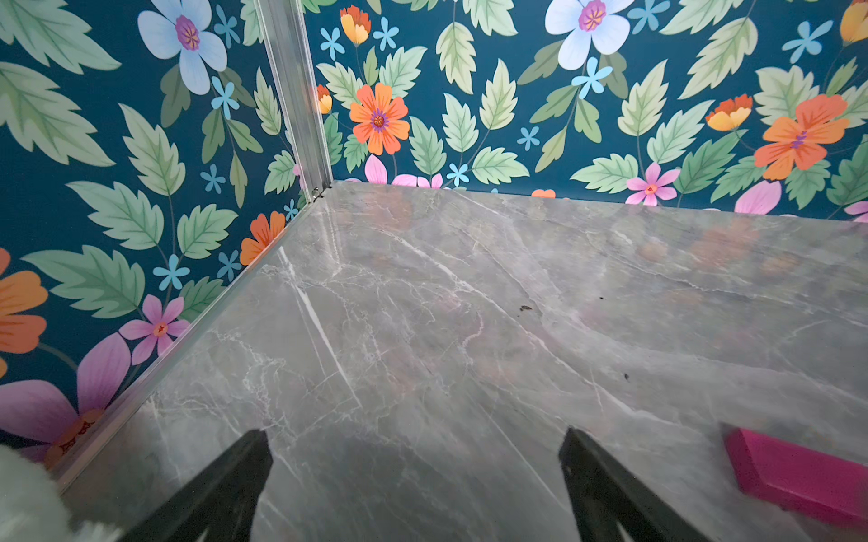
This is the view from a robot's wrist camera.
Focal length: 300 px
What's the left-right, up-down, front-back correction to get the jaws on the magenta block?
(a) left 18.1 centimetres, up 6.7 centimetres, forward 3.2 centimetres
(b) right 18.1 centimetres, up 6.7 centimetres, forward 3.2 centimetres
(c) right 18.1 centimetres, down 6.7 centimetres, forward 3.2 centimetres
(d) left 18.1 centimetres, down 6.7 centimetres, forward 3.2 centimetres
c
